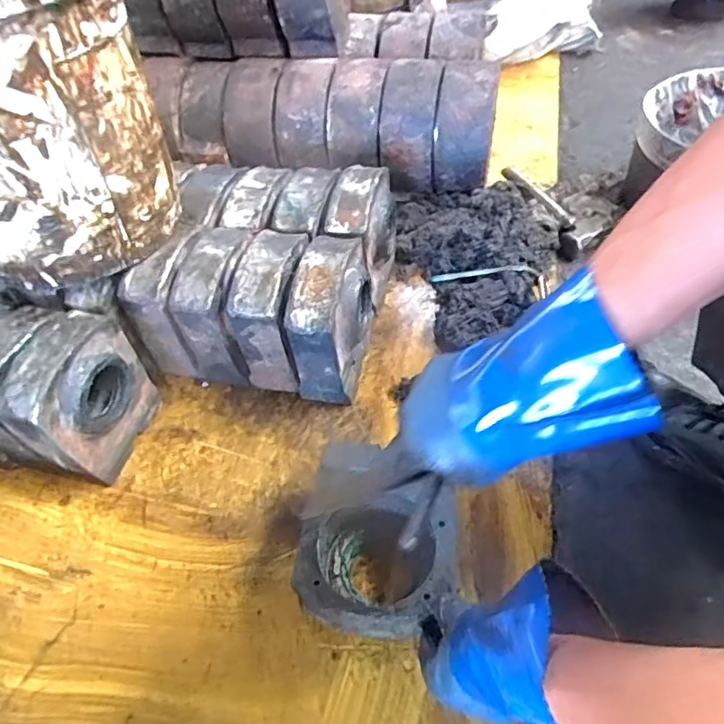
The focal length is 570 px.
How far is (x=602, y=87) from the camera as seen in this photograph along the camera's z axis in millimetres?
1315

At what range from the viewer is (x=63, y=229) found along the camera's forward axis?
2.075 feet

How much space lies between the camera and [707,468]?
2.067 feet

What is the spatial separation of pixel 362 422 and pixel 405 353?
0.129 metres

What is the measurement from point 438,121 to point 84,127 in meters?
0.562

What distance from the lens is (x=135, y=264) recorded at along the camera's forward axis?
0.714m

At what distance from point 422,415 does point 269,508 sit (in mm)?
365

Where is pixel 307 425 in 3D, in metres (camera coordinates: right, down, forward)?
(-0.073, 0.085, 0.764)

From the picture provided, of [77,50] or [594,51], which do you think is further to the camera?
[594,51]

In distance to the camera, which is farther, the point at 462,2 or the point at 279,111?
the point at 462,2

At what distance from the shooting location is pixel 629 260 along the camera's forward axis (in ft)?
1.071

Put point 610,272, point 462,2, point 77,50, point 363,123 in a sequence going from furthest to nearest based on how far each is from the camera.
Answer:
point 462,2
point 363,123
point 77,50
point 610,272

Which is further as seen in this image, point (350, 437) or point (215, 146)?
point (215, 146)

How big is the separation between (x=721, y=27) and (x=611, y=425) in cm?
164.6

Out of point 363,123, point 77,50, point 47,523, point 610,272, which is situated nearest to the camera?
point 610,272

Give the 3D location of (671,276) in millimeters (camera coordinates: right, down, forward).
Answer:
(174, -48, 319)

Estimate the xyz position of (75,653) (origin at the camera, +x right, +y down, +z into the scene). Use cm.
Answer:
(-30.1, 30.6, 59.7)

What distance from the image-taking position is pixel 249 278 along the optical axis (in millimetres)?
693

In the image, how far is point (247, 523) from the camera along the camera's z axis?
67.6 cm

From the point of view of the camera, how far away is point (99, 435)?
27.14 inches

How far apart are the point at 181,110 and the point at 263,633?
0.880 meters

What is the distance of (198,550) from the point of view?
0.661 m

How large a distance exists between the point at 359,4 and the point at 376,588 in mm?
1438
